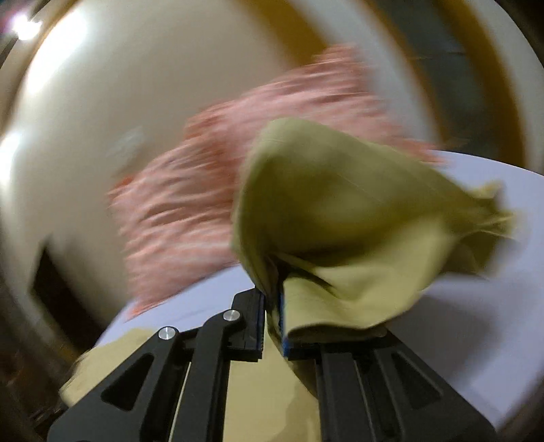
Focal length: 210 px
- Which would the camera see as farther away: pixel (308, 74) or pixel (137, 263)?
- pixel (137, 263)
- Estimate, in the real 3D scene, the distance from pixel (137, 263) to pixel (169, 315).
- 229mm
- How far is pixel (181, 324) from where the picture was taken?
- 341mm
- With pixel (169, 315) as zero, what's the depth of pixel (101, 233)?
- 306mm
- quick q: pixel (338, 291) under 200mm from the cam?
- yep
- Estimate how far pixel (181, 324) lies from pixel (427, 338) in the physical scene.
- 391mm
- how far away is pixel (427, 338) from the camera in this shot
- 117mm
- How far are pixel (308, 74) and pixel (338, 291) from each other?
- 488mm
